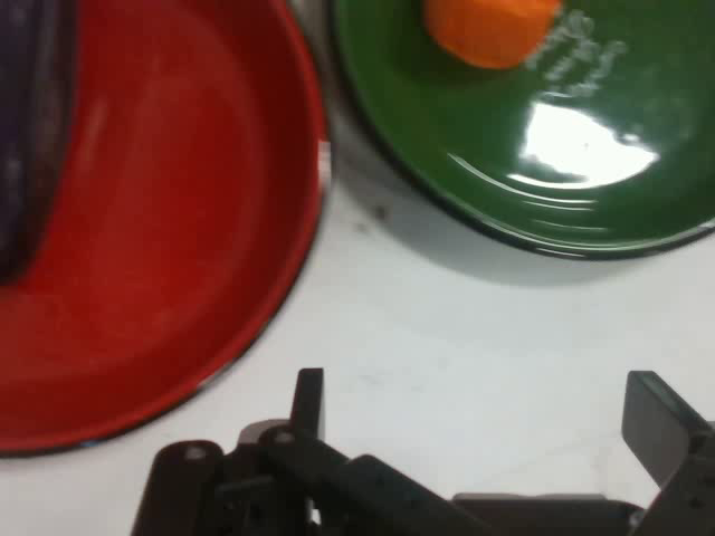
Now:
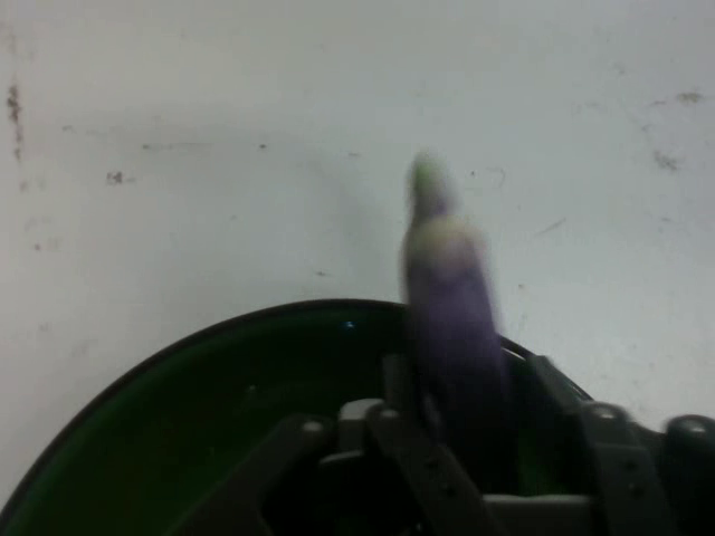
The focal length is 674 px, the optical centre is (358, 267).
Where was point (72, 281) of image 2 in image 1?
out of view
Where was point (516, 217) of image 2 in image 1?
out of view
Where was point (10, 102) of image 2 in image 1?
out of view
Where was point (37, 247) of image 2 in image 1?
out of view
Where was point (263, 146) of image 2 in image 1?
out of view
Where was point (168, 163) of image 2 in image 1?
out of view
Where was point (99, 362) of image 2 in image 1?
out of view
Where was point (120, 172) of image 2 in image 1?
out of view
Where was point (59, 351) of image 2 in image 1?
out of view
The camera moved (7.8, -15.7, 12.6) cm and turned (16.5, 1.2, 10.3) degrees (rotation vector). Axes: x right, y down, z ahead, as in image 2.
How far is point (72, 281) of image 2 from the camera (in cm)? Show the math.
In image 1: out of view, so can't triangulate
Depth by eye ≈ 26.2 cm
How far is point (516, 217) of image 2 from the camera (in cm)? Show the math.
In image 1: out of view, so can't triangulate
Depth by eye ≈ 28.5 cm
